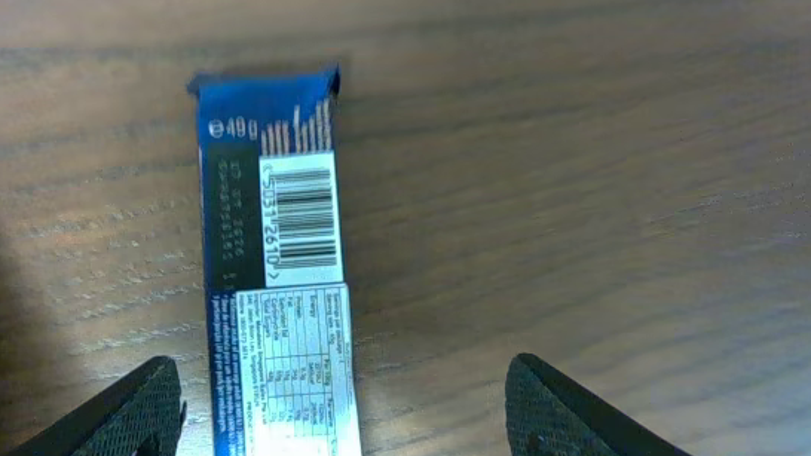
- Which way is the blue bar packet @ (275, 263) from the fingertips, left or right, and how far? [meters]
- 0.015 meters to the left.
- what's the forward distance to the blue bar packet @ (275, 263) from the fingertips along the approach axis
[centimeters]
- Approx. 3.0 centimeters.
